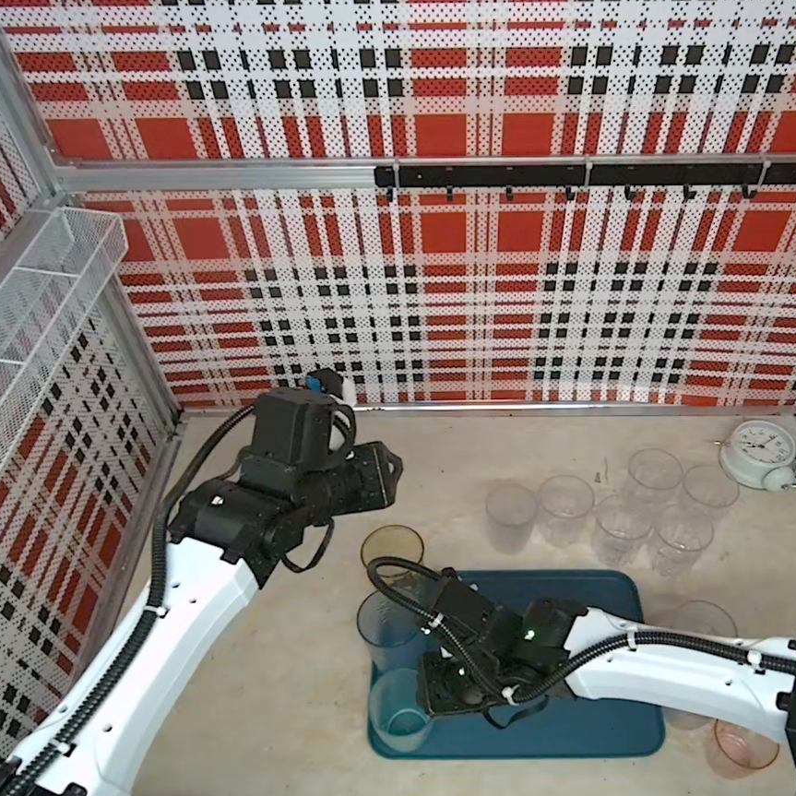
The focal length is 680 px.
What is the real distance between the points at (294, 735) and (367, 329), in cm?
65.3
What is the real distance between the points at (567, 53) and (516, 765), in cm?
87.4
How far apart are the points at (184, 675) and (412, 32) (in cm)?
74.8
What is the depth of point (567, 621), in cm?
58.8
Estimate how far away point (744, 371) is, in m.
1.22
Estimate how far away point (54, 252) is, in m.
0.92
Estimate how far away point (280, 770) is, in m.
0.84
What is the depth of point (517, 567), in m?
1.01
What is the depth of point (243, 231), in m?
1.00
